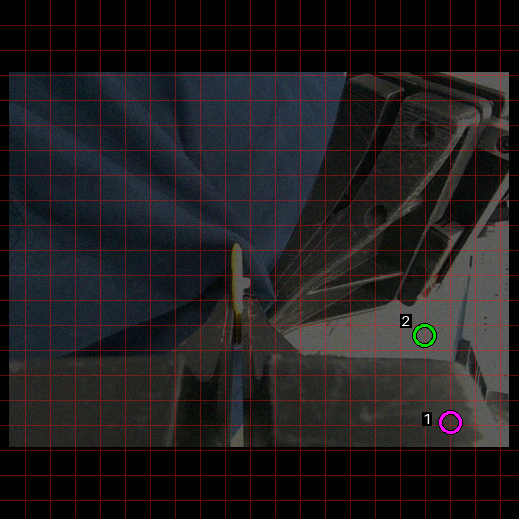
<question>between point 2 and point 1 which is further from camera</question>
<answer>Point 2</answer>
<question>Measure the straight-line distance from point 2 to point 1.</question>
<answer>23.9 inches</answer>
